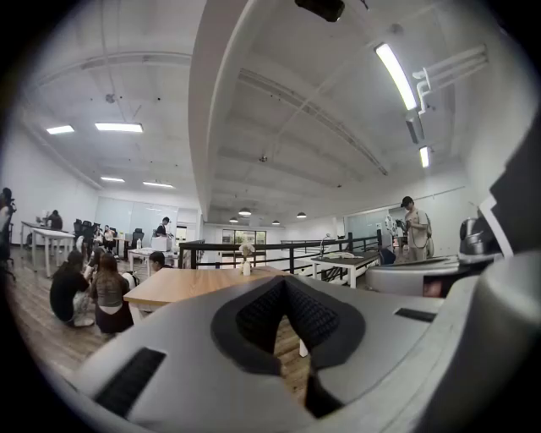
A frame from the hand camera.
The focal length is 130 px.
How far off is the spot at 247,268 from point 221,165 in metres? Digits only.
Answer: 4.1
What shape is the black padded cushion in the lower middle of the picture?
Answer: Like a horseshoe
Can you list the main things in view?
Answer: There are several people, tables, a grey padded surface with a black cushion, a black railing and ceiling lights.
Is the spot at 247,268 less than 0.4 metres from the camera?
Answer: No.
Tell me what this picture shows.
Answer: A wide, rounded view of a bright white room where people sit and stand among tables, with a grey padded surface and a black cushion up close.
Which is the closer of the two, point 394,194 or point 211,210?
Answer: point 394,194
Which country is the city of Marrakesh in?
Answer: Morocco
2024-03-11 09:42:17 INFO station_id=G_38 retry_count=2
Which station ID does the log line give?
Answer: G_38
